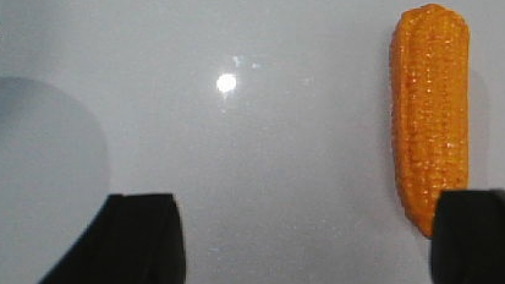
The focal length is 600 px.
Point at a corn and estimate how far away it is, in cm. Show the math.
Pixel: (431, 45)
Endpoints: (428, 236), (430, 5)
Size in the image = √((430 - 428)² + (236 - 5)²) = 231 px
Physical size ≈ 13.3 cm
Distance from the camera = focal length · physical size / size in the image = 600 · 13.3 / 231 = 34.5 cm
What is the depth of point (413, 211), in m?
0.313
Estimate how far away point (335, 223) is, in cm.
33.9
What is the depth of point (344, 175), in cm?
35.3
